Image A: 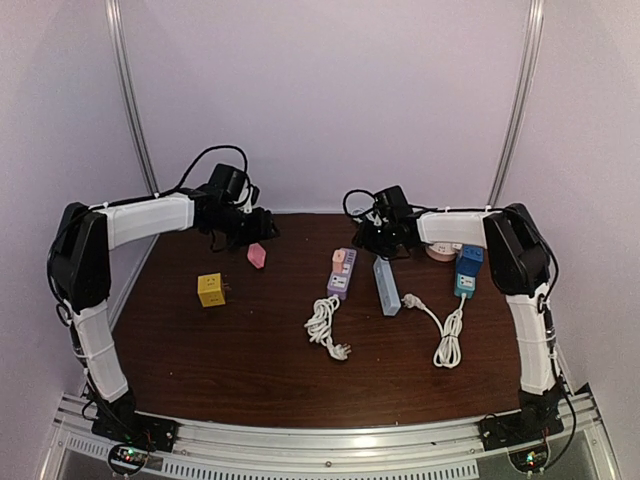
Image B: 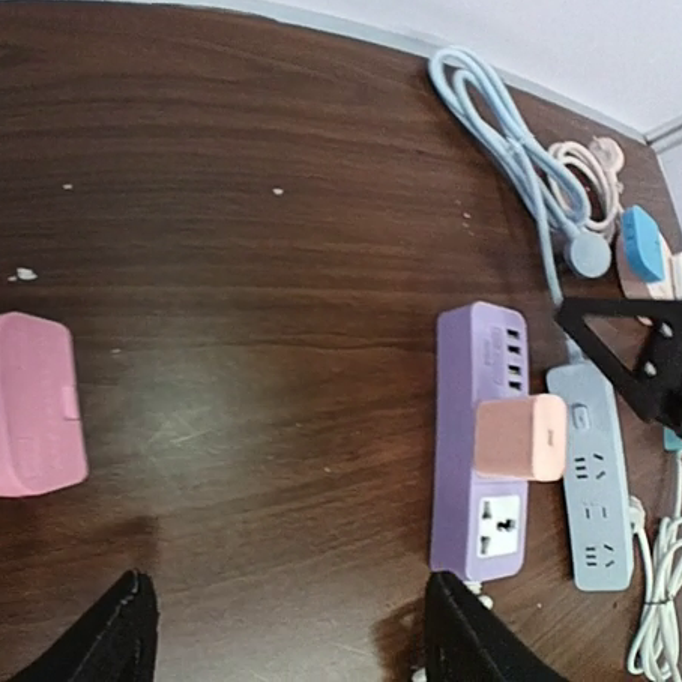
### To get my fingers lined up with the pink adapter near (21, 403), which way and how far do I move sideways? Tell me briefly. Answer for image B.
I'd say 9.1 centimetres left.

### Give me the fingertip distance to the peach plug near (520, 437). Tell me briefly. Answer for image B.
Distance is 17.3 centimetres.

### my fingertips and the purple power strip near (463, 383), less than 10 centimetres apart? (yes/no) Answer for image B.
No

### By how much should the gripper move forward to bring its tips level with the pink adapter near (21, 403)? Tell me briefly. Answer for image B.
6.8 centimetres or so.

